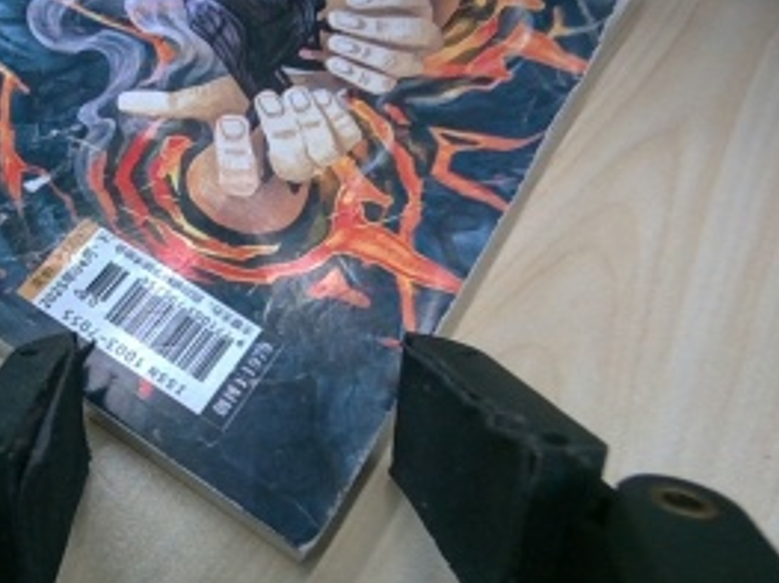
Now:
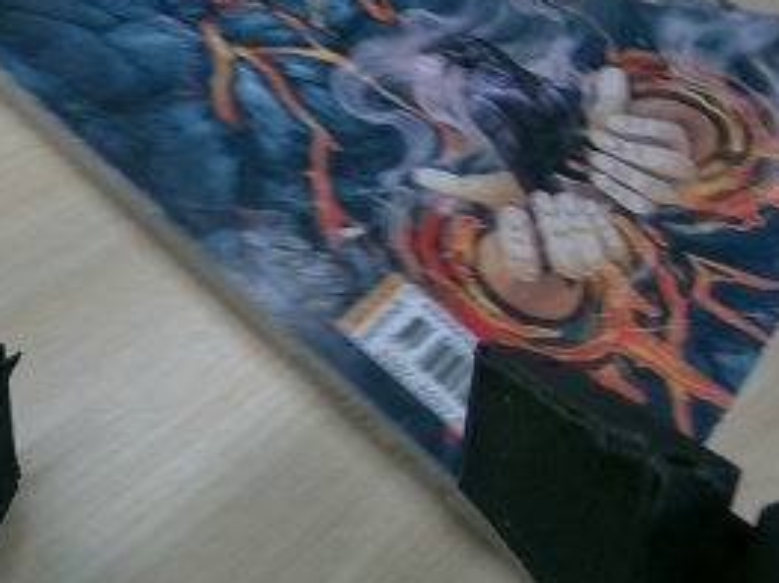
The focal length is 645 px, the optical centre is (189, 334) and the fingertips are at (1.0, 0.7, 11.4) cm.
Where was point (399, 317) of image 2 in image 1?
[88, 268]
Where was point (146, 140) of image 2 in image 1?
out of view
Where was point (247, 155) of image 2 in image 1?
out of view
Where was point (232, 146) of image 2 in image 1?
out of view
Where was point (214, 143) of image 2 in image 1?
out of view
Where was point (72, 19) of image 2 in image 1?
out of view
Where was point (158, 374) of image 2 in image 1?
out of view
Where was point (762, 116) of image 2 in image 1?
out of view
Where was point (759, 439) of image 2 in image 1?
[503, 314]
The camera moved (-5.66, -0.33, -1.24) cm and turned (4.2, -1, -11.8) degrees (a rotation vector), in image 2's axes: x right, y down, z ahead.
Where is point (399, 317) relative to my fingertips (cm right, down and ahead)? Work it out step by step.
In image 1: (88, 268)
Lens distortion: small
With the camera's turn undone = (88, 268) rotated by (-4.2, 1, 11.8) degrees = (111, 297)
Disparity in x = 111 - 399 = -288 px
Pixels from centre = 111 - 189 = -78 px
Depth = (focal length * move right - pixels from centre * move ahead) / disparity = (645 * (-5.66) - (-78) * (-1.24)) / (-288) = (-3650.7 - 96.72) / (-288) = -3747.42 / (-288) = 13.0 cm
Right of the camera = (x - centre x) * depth / focal length = (399 - 189) * 13.0 / 645 = 4.2 cm
Down from the camera = (y - centre y) * depth / focal length = (317 - 334) * 13.0 / 645 = -0.3 cm
Offset = (right, down, depth) - fingertips = (4.2, -0.3, 13.0) - (1.0, 0.7, 11.4) = (3.2, -1.0, 1.6) cm
Is that point where the fingertips would close? no
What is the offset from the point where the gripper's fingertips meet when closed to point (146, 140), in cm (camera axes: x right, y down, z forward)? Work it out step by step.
In image 1: out of view, so can't triangulate
Depth ~ 14.6 cm
Right of the camera = (x - centre x) * depth / focal length = (146 - 189) * 14.6 / 645 = -1.0 cm
Down from the camera = (y - centre y) * depth / focal length = (140 - 334) * 14.6 / 645 = -4.4 cm
Offset = (right, down, depth) - fingertips = (-1.0, -4.4, 14.6) - (1.0, 0.7, 11.4) = (-2.0, -5.1, 3.2) cm
Is that point where the fingertips would close? no
